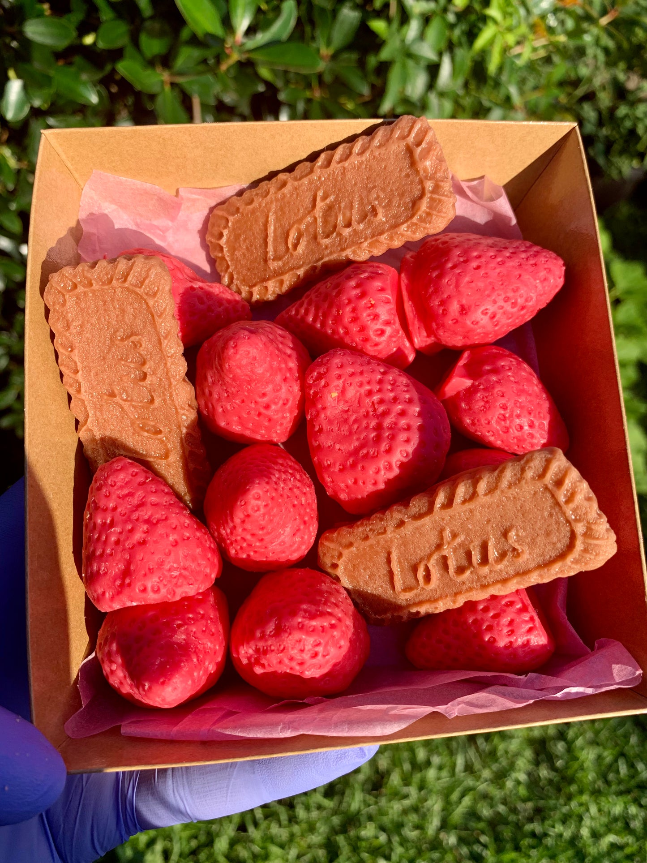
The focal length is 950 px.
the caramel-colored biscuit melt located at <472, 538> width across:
26 millimetres.
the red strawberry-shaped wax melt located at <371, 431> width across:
30 millimetres.
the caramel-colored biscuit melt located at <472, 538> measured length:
57 millimetres.
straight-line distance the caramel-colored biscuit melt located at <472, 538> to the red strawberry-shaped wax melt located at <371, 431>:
31 millimetres.
